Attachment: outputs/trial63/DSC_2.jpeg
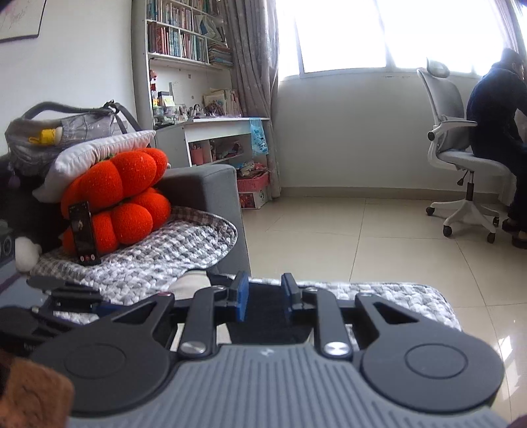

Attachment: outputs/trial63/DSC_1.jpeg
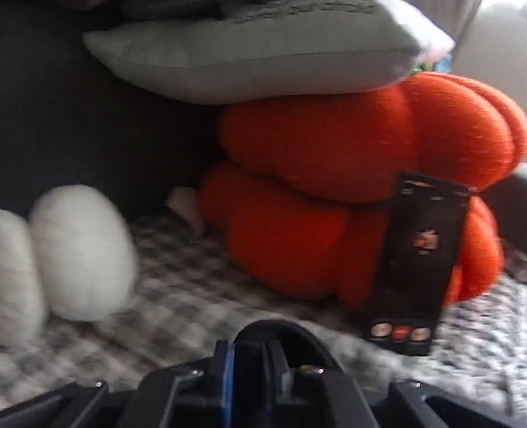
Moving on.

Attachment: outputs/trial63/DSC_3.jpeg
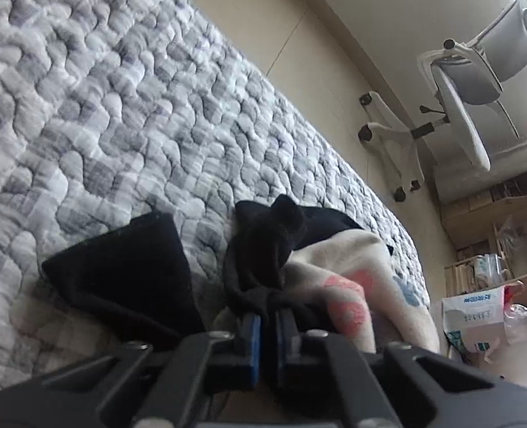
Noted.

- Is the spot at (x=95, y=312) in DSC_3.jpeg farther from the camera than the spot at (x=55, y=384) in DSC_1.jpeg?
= nope
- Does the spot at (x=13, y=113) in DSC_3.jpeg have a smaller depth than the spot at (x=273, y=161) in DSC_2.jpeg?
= yep
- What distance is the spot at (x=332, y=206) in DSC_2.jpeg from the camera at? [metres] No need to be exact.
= 1.9
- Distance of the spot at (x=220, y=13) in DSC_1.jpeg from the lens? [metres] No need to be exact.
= 0.4
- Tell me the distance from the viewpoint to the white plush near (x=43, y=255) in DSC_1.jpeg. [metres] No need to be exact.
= 0.3
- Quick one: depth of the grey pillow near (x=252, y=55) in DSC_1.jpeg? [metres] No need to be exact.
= 0.4
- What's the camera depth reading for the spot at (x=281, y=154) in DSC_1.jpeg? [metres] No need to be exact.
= 0.4
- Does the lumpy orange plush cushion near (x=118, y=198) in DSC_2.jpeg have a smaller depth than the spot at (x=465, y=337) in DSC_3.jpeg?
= yep
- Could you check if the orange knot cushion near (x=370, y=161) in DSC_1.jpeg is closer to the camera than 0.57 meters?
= yep
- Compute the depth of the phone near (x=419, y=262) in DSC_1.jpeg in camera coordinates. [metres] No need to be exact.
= 0.4
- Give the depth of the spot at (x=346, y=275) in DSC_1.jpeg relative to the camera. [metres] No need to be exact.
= 0.4
